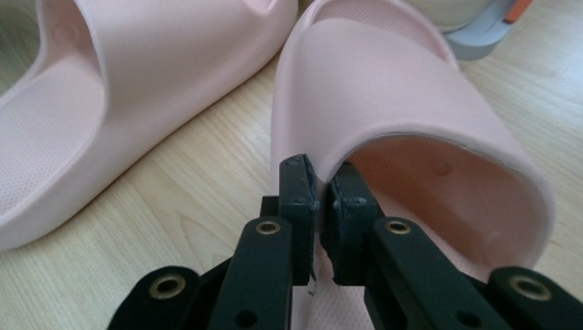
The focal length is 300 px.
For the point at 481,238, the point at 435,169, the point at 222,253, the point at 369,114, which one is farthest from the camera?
the point at 222,253

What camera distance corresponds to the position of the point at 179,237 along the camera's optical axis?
17.2 centimetres

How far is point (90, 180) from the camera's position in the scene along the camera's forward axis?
17.4 centimetres

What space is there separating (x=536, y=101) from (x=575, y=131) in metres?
0.03

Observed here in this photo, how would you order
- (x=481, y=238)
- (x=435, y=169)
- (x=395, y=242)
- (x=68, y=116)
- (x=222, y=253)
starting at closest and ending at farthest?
(x=395, y=242) → (x=481, y=238) → (x=435, y=169) → (x=222, y=253) → (x=68, y=116)

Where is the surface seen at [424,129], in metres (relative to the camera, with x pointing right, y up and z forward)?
(0.037, 0.010, 0.084)

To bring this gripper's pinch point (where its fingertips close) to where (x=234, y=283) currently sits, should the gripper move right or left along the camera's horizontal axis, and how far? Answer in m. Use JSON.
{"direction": "left", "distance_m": 0.019}

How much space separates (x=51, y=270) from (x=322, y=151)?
182 millimetres

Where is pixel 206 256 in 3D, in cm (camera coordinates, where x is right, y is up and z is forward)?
(-4.7, -5.1, 16.7)

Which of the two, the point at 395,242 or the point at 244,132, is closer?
the point at 395,242

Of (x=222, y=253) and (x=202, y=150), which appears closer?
(x=222, y=253)

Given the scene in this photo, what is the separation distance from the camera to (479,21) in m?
0.19

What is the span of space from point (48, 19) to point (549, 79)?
12.03 inches

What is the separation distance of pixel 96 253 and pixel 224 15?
156 mm

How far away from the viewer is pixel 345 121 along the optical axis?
0.287 ft

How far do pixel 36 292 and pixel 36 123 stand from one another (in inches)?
4.02

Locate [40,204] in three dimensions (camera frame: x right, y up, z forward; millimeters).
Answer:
(-139, -22, 165)

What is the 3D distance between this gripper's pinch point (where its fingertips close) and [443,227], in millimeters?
73

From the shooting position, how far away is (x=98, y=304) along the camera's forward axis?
0.16 m

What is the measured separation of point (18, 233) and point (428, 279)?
0.694 ft

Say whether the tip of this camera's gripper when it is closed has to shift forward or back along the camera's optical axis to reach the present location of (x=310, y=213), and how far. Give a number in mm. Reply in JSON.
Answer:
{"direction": "back", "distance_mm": 38}

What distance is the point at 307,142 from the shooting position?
102 mm

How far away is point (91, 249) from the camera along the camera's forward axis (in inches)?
6.88

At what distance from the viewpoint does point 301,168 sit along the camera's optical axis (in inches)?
3.55

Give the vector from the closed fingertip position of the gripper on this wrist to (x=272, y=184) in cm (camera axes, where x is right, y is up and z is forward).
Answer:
(-1.9, -0.5, 5.5)

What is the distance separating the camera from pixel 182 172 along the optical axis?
0.19 m

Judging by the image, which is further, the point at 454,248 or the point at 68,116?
the point at 68,116
